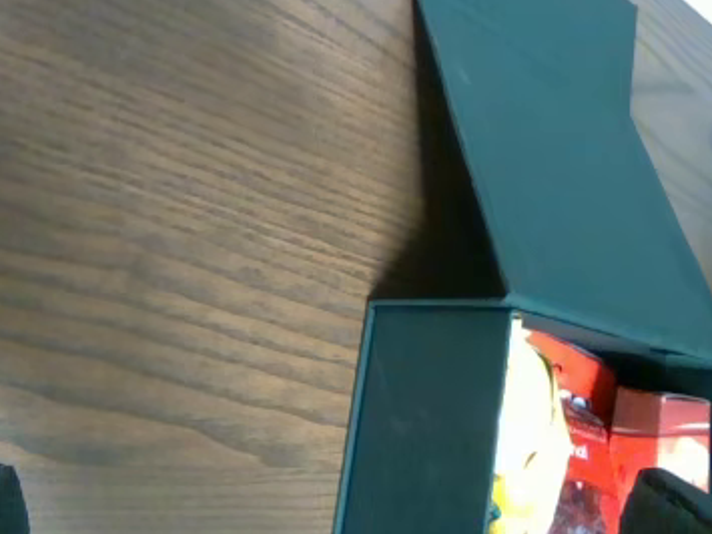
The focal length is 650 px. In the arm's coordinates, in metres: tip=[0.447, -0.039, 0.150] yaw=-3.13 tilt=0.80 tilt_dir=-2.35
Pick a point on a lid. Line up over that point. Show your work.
Lid: pixel (528, 25)
Where the gripper would land: (42, 393)
Error right in the picture ≈ 0.258 m
Error up in the picture ≈ 0.197 m
Picture right, in the arm's axes = (cos(yaw), sin(yaw)) = (cos(-3.13), sin(-3.13)) = (-1.000, -0.012)
Picture up, in the arm's axes = (-sin(yaw), cos(yaw)) = (0.012, -1.000)
Move = error right × picture right + error up × picture up = 0.258 × (-1.000, -0.012) + 0.197 × (0.012, -1.000) = (-0.256, -0.200) m
Goal = tip + move = (0.447, -0.039) + (-0.256, -0.200) = (0.191, -0.239) m
Length of the move = √((-0.256)² + (-0.200)²) = 0.325 m
Lined up to begin with (within 0.02 m)? 0.325 ≥ 0.02, so no
